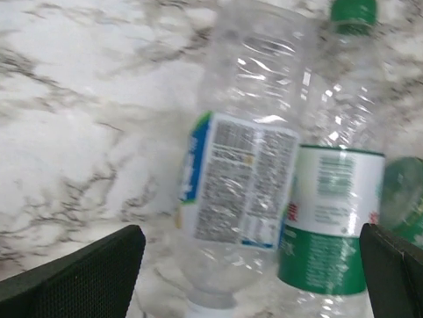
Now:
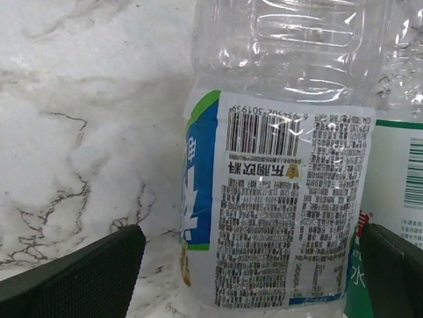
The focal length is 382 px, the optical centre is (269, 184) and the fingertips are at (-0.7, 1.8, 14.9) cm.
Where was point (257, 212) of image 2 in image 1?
[227, 181]
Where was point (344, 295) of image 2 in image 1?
[277, 249]
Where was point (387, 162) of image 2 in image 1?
[306, 169]
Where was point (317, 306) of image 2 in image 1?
[258, 249]
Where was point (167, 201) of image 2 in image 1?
[165, 190]
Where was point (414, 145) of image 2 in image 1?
[322, 158]
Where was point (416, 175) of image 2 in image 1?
[323, 177]
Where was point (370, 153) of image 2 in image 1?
[296, 160]
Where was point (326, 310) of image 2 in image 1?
[265, 256]
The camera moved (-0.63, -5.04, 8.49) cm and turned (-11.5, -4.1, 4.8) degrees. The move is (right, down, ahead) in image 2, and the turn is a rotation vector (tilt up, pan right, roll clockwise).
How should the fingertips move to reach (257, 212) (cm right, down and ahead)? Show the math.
Same point in image 1: (227, 181)
Lens distortion: small
Corrected for the turn = (227, 181) rotated by (11.5, 4.1, -4.8) degrees = (251, 106)
Shift in y = 106 - 212 = -106 px
Pixels from centre = 106 - 184 = -78 px
Depth = (focal length * move down - pixels from centre * move ahead) / shift = (382 * (-5.04) - (-78) * 8.49) / (-106) = (-1925.28 - (-662.22)) / (-106) = -1263.06 / (-106) = 11.9 cm
Right of the camera = (x - centre x) * depth / focal length = (257 - 269) * 11.9 / 382 = -0.4 cm
Down from the camera = (y - centre y) * depth / focal length = (212 - 184) * 11.9 / 382 = 0.9 cm
From the fingertips = (right, down, depth) - fingertips = (-0.4, 0.9, 11.9) - (-0.7, 1.8, 14.9) = (0.3, -0.9, -3.0) cm
Is that point where the fingertips would close? no
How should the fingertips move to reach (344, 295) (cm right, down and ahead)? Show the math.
Same point in image 1: (277, 249)
Lens distortion: small
Corrected for the turn = (277, 249) rotated by (11.5, 4.1, -4.8) degrees = (306, 170)
Shift in y = 170 - 295 = -125 px
Pixels from centre = 170 - 184 = -14 px
Depth = (focal length * move down - pixels from centre * move ahead) / shift = (382 * (-5.04) - (-14) * 8.49) / (-125) = (-1925.28 - (-118.86)) / (-125) = -1806.42 / (-125) = 14.5 cm
Right of the camera = (x - centre x) * depth / focal length = (344 - 269) * 14.5 / 382 = 2.8 cm
Down from the camera = (y - centre y) * depth / focal length = (295 - 184) * 14.5 / 382 = 4.2 cm
From the fingertips = (right, down, depth) - fingertips = (2.8, 4.2, 14.5) - (-0.7, 1.8, 14.9) = (3.5, 2.4, -0.4) cm
Is that point where the fingertips would close? maybe
